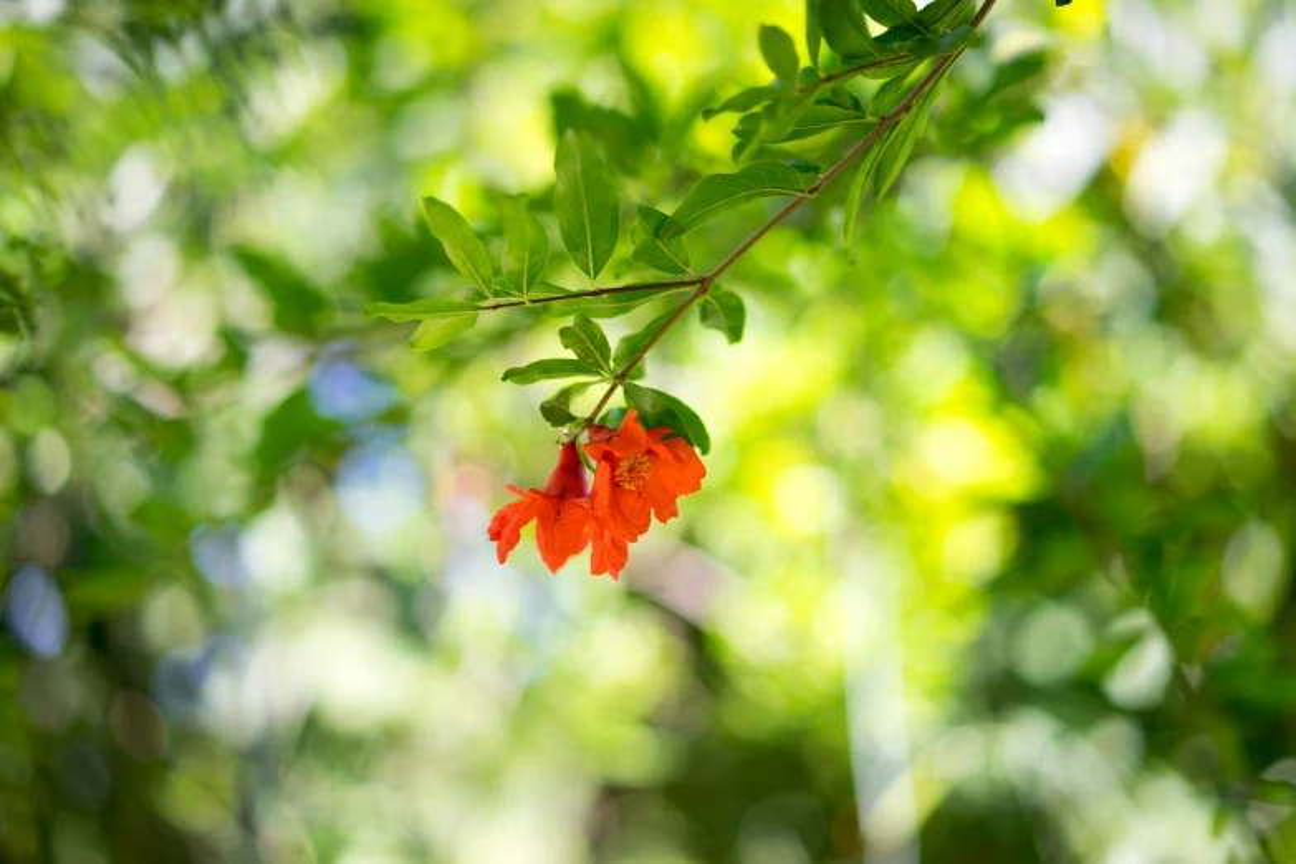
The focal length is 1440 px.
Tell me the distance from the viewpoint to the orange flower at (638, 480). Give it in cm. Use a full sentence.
The range from the camera to the orange flower at (638, 480) is 42.2 centimetres.
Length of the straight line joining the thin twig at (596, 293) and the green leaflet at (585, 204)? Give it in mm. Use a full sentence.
The estimated distance from the green leaflet at (585, 204) to the thin twig at (596, 293) is 27 millimetres.
